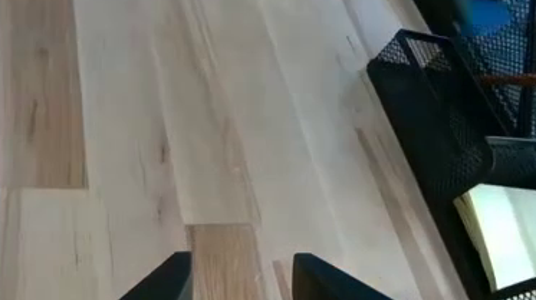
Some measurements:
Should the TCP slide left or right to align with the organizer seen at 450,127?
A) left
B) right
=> B)
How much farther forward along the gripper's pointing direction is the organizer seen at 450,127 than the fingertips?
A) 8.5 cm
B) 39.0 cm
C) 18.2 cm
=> C)
